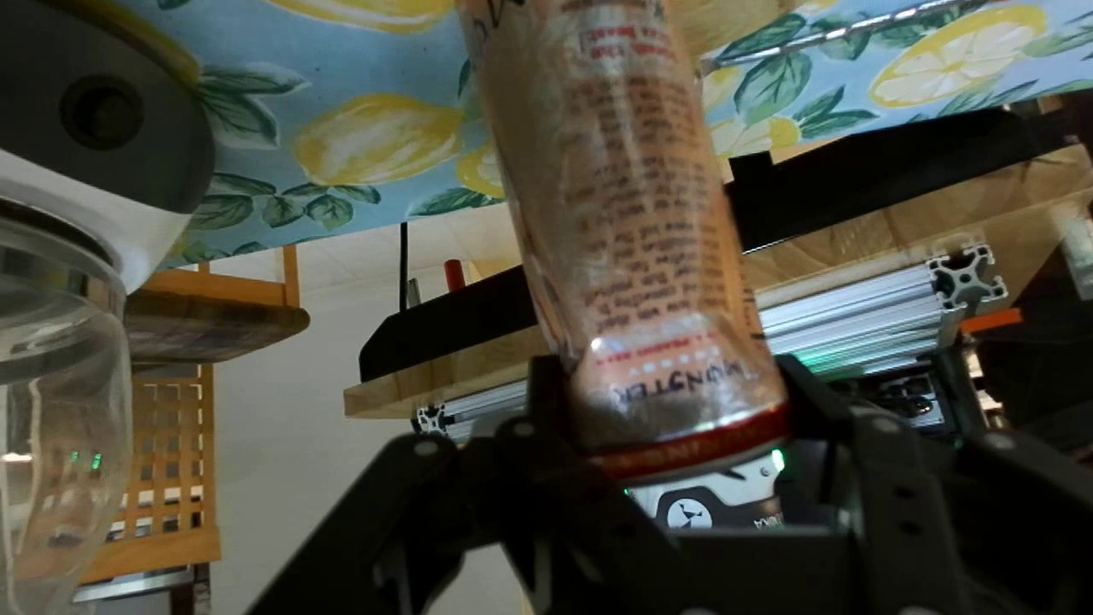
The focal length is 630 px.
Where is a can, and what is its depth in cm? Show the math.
Position in the image: (582, 67)
Endpoints: (521, 253), (725, 196)
Apparent size = √((725 − 521)² + (253 − 196)²) = 212 px
Physical size ≈ 5.1 cm
Distance from the camera = focal length × physical size ÷ apparent size = 630 × 5.1 ÷ 212 = 15.2 cm
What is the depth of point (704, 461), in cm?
13.2
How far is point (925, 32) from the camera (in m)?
0.286
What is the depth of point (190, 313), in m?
1.343
